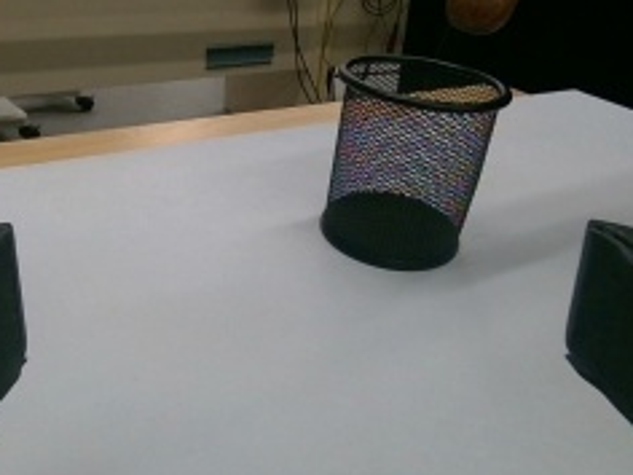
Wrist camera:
Check whether the cup at <422, 106> measures more than 3 centimeters from side to side. (yes/no)
Yes.

What does the cup at <422, 106> measure lengthwise? Answer in a sentence.
Physically, the cup at <422, 106> is about 12.4 centimeters in length.

What depth would a depth sensor at the camera report for the cup at <422, 106>? Answer in a sentence.
The distance from the camera to the cup at <422, 106> is 27.6 centimeters.

